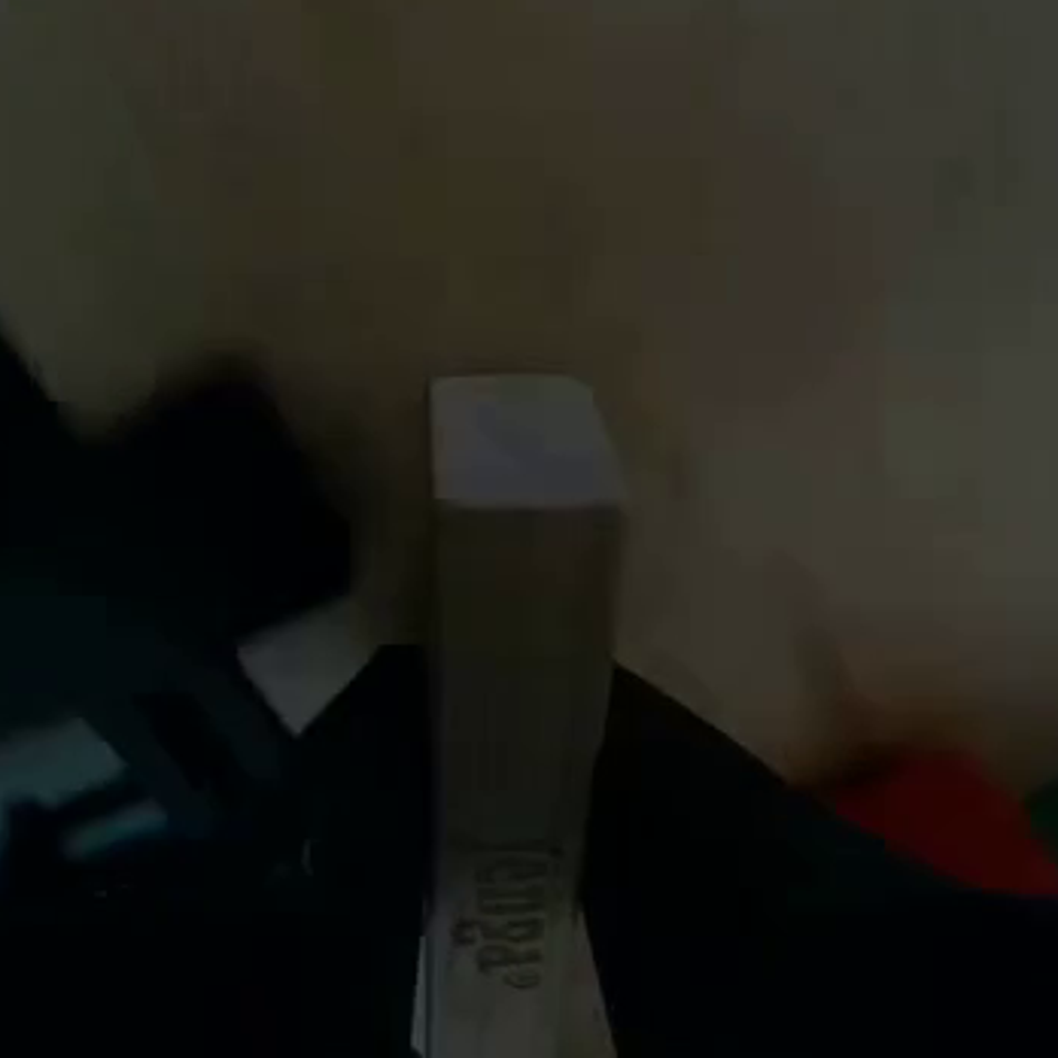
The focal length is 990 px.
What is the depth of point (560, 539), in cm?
7.2
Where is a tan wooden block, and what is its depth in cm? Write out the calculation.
Pixel: (524, 633)
Edge pixels: (431, 715), (602, 717)
Span in the image = √((602 - 431)² + (717 - 715)²) = 171 px
Physical span ≈ 1.4 cm
Depth = focal length · physical span / span in the image = 990 · 1.4 / 171 = 8.1 cm
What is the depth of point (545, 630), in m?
0.075
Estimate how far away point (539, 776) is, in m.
0.082
